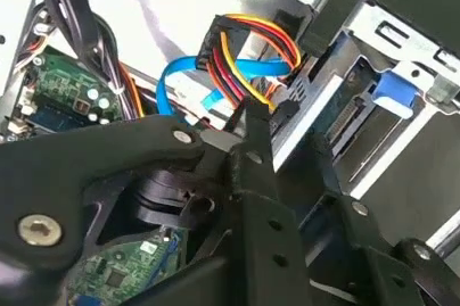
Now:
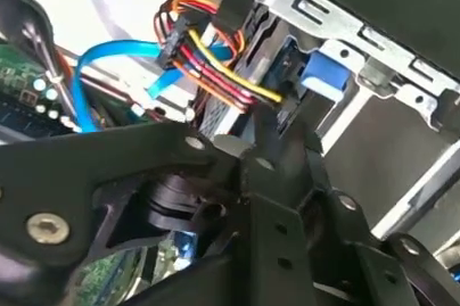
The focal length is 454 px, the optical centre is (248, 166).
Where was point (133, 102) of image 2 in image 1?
[188, 113]
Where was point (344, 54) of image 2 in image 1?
[415, 74]
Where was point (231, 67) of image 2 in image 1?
[288, 82]
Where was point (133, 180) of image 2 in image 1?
on the gripper
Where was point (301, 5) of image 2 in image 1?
[383, 30]
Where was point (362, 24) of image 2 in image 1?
[438, 48]
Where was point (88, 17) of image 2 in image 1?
[139, 30]
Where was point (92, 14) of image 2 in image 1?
[144, 27]
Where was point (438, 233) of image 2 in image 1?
out of view
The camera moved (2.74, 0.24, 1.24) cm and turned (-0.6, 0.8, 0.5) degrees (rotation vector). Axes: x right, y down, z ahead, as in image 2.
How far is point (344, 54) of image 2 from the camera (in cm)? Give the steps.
In image 1: (415, 74)
Lens distortion: small
Corrected for the turn = (415, 74) rotated by (0.6, -0.8, -0.5) degrees = (407, 68)
Disparity in x = 407 - 344 = 63 px
Pixels from centre = 407 - 248 = 159 px
Depth = (focal length · move right - pixels from centre · move ahead) / disparity = (454 · 2.74 - 159 · 1.24) / 63 = (1243.96 - 197.16) / 63 = 1046.8 / 63 = 16.6 cm
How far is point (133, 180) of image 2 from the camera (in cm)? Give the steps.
In image 1: it moves with the camera, so can't triangulate
Depth by eye ≈ 9.2 cm
